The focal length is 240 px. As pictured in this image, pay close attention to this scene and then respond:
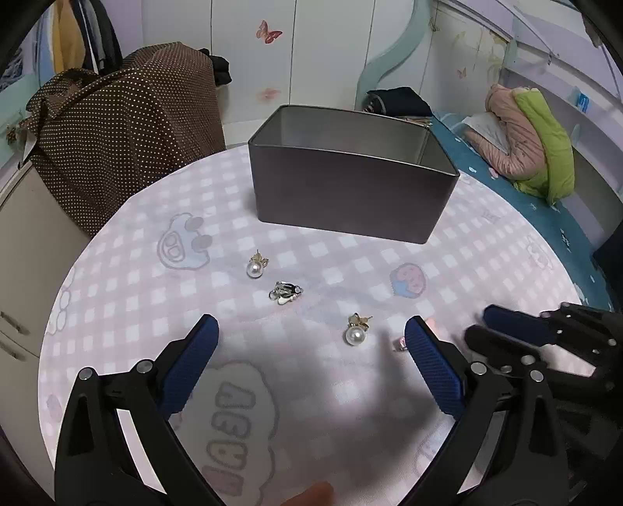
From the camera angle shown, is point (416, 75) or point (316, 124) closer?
point (316, 124)

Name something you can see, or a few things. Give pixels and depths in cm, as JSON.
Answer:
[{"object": "silver clip earring", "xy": [286, 292], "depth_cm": 14.9}, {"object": "pearl earring", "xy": [254, 267], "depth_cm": 15.9}, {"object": "dark metal tin", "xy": [350, 187], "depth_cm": 15.3}, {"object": "pink checked cloth", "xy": [486, 241], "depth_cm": 19.1}]

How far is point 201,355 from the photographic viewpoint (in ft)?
0.299

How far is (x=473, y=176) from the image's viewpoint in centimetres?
83.8

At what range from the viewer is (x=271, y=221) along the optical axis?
18.8 cm

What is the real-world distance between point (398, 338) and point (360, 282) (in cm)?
4.5

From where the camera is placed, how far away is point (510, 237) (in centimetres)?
19.8

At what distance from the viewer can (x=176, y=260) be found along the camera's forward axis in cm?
16.1

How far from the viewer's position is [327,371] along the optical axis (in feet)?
0.394

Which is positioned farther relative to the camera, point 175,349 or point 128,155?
point 128,155

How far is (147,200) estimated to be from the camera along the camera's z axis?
0.204 metres

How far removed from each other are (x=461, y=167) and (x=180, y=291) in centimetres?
112.4

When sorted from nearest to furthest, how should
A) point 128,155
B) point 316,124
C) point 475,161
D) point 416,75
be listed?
point 316,124
point 128,155
point 475,161
point 416,75

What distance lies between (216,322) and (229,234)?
3.42 inches

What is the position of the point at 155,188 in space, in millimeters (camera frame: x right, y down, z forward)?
(-172, -68, 217)

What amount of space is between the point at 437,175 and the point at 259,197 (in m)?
0.126

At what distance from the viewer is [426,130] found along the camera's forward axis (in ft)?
0.613

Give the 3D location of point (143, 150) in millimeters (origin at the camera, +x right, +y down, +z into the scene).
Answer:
(-381, -227, 405)
